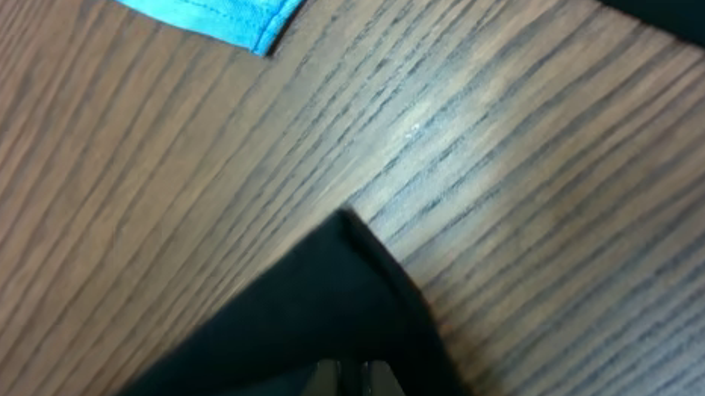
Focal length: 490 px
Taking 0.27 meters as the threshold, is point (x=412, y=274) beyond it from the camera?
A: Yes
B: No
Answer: B
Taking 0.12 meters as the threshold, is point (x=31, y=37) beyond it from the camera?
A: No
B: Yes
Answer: B
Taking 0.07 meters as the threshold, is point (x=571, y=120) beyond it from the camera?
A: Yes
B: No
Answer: A
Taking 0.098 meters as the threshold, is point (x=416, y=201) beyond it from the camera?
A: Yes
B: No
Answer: A
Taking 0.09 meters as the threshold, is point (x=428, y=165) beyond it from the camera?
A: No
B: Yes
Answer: B
